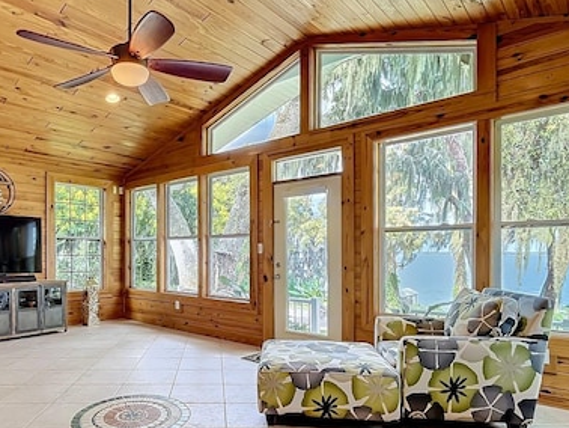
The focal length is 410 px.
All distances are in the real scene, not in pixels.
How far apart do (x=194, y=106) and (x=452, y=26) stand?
3.06 m

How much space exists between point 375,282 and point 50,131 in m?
4.45

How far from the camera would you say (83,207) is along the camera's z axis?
6334 millimetres

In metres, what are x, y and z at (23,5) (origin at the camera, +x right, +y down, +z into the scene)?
(-2.21, -1.75, 3.38)

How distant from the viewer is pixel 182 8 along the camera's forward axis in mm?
3781

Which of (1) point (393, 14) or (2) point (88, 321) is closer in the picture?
(1) point (393, 14)

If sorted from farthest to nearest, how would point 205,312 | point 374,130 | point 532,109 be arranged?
1. point 205,312
2. point 374,130
3. point 532,109

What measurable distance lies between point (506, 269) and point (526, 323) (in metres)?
1.04

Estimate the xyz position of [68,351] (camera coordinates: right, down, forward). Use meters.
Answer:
(-2.44, 1.55, 4.26)

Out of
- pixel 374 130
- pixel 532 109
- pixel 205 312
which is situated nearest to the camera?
pixel 532 109

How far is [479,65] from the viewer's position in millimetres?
3992

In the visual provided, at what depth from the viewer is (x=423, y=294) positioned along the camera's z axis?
162 inches

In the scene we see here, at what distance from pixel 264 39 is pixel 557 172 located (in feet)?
9.83

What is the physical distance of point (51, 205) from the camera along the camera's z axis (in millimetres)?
5827

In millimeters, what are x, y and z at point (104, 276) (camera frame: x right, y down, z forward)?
(-3003, 1040, 6455)

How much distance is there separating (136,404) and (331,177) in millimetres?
3005

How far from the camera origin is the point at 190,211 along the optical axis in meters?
6.03

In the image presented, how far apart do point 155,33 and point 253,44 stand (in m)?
2.28

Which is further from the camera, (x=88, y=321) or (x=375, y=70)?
(x=88, y=321)

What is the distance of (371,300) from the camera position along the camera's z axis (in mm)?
4285

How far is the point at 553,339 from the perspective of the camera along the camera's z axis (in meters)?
3.51

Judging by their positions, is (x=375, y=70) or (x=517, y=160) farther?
(x=375, y=70)

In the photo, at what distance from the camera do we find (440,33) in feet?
13.8
